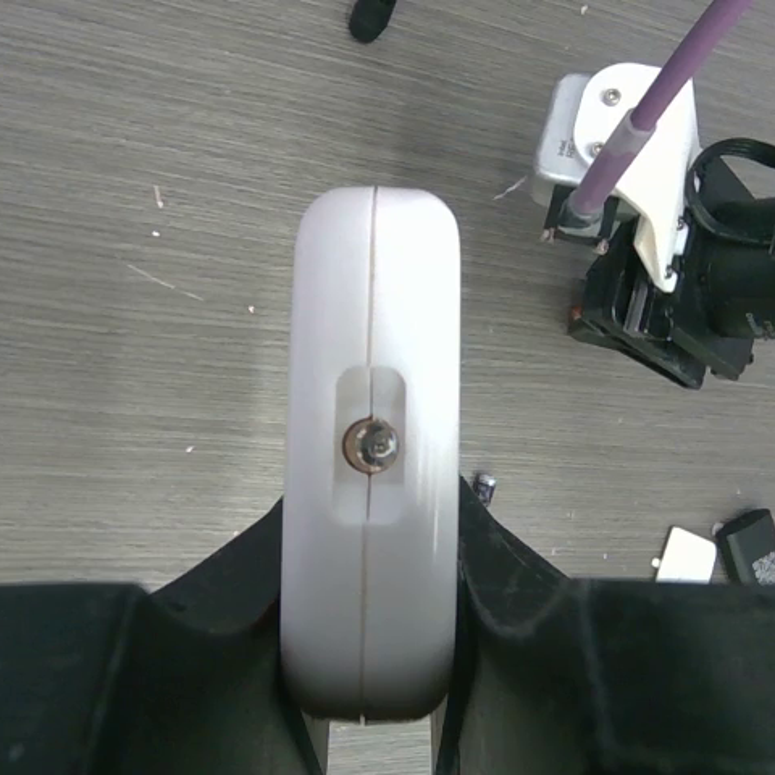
Input: Is the white remote at pixel (377, 323)'s width bigger than 0.03 metres?
Output: Nope.
Input: Before I go further, how long is the white remote at pixel (377, 323)? Tell me briefly.
Output: Roughly 0.060 metres at its longest.
Input: How far away does the white remote at pixel (377, 323) sit from the point where this was shot? Tell me briefly.
Output: Depth: 0.080 metres.
